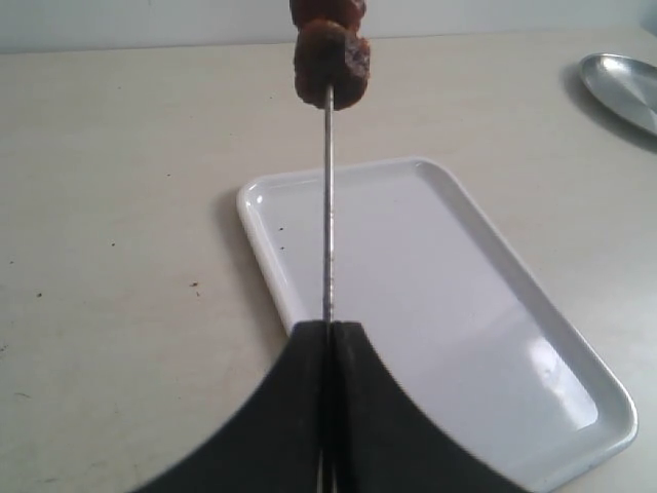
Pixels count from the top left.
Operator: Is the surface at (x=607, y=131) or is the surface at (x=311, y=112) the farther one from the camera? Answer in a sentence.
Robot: Comparing the surface at (x=311, y=112) and the surface at (x=607, y=131), the more distant object is the surface at (x=607, y=131).
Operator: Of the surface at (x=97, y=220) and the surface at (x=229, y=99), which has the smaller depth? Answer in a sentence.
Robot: Between the surface at (x=97, y=220) and the surface at (x=229, y=99), the lens is nearest to the surface at (x=97, y=220).
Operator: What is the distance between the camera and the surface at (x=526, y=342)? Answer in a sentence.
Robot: Looking through the camera, the surface at (x=526, y=342) is about 13.3 in away.
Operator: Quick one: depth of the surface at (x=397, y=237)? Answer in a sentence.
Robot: The distance between the camera and the surface at (x=397, y=237) comes out to 14.9 in.
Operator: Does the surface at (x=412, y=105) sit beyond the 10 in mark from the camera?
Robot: yes
